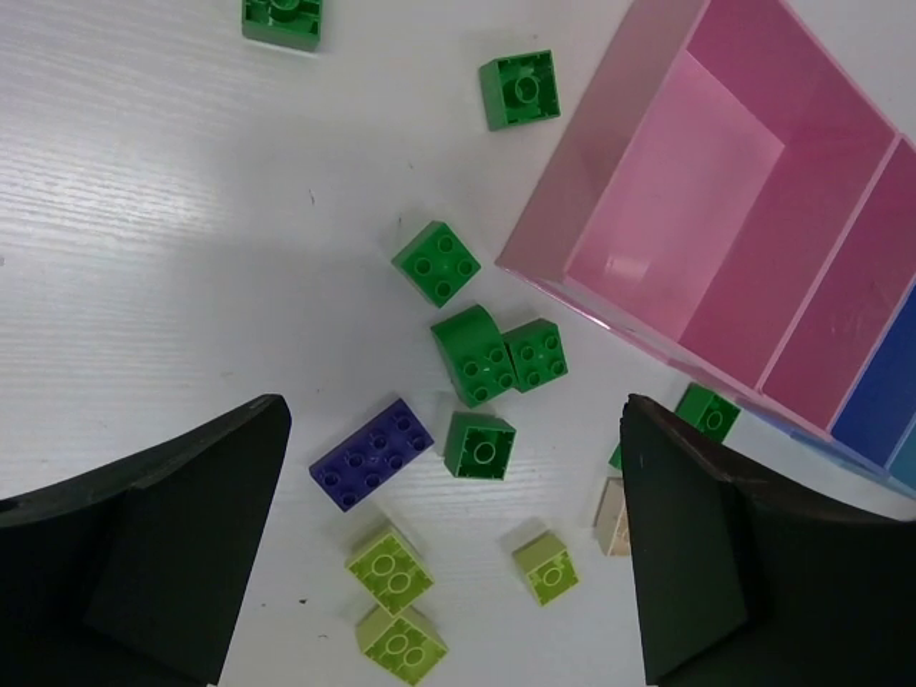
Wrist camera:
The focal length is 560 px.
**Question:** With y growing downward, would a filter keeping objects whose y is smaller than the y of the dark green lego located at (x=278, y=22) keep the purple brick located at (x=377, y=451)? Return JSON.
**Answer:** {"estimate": "no"}

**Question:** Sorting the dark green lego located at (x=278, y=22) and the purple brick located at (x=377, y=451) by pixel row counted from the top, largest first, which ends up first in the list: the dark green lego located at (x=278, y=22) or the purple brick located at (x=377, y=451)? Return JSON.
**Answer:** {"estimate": "the purple brick"}

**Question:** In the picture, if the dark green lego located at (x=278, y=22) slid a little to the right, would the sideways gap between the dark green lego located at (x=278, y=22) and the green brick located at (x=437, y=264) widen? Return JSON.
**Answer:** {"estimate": "no"}

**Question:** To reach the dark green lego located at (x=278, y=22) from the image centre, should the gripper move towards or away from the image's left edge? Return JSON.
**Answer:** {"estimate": "towards"}

